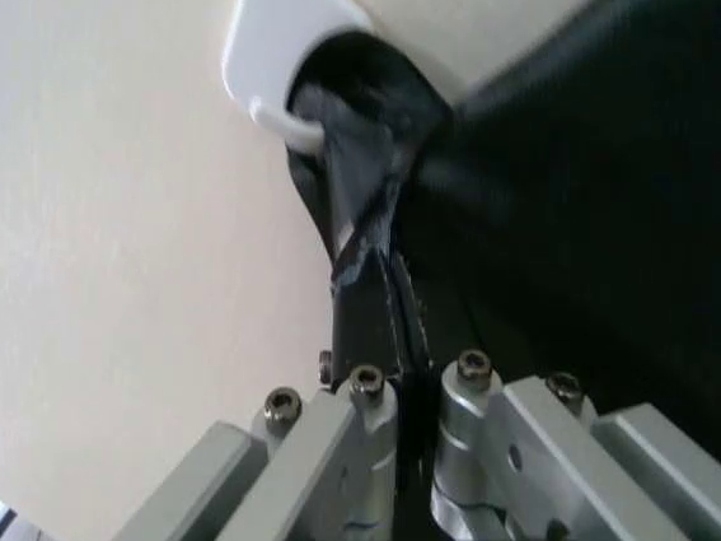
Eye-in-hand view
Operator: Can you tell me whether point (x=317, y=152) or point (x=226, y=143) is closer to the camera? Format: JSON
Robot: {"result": "point (x=317, y=152)"}
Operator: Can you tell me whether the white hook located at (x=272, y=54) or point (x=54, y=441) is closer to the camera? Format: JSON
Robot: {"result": "white hook located at (x=272, y=54)"}
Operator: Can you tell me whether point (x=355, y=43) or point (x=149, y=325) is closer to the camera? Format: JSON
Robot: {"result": "point (x=355, y=43)"}
